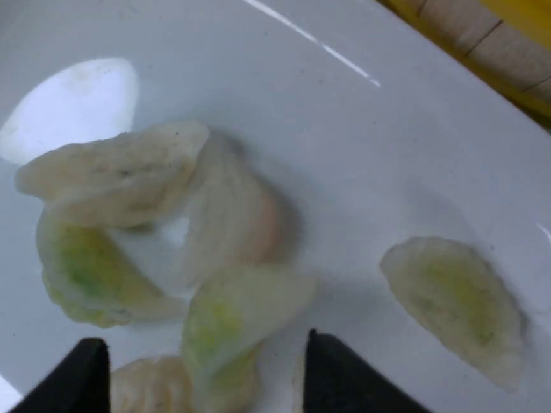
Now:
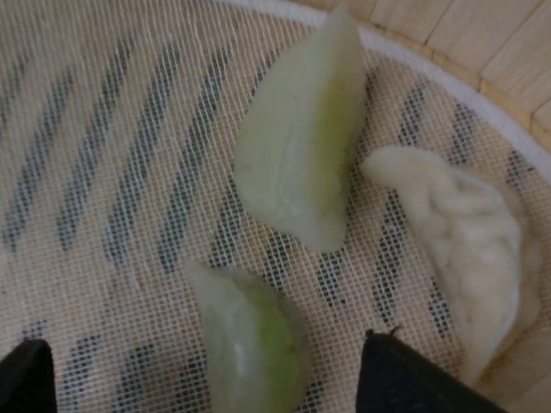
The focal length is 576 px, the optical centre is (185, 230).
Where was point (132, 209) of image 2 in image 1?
out of view
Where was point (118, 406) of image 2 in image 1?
out of view
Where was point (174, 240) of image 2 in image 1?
out of view
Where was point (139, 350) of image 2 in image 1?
out of view
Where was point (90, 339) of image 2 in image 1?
out of view
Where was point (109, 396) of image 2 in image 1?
out of view
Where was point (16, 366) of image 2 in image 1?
on the gripper
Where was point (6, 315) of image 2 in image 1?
out of view
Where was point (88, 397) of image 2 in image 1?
out of view
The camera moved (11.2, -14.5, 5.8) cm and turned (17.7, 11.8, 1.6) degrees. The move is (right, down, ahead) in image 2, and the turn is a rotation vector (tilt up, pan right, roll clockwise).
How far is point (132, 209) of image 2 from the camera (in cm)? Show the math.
In image 1: out of view, so can't triangulate
Depth ≈ 15.3 cm
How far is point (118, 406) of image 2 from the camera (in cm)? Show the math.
In image 1: out of view, so can't triangulate
Depth ≈ 13.9 cm
